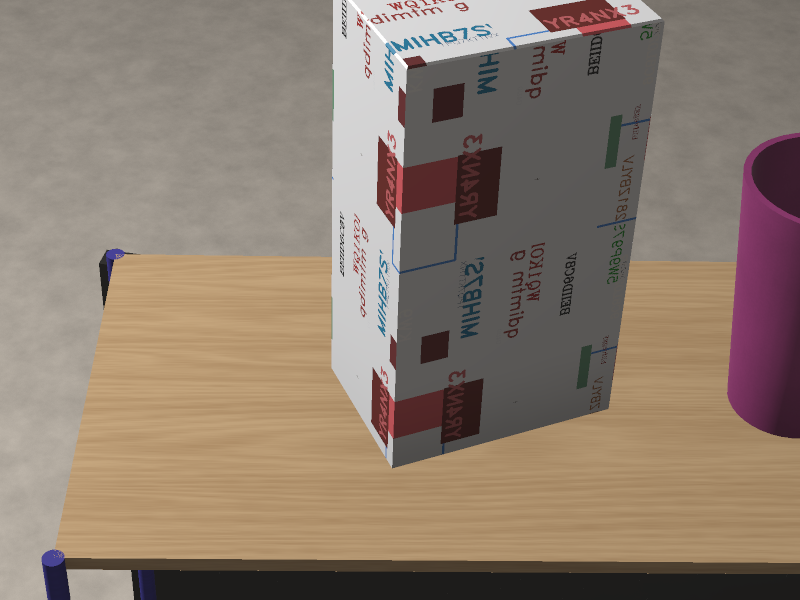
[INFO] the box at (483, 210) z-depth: 57.1 centimeters.
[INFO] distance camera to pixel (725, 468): 63.8 centimeters.
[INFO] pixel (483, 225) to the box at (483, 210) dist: 0.7 centimeters.
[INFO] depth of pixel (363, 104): 56.8 centimeters.
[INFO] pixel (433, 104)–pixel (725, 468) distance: 20.4 centimeters.
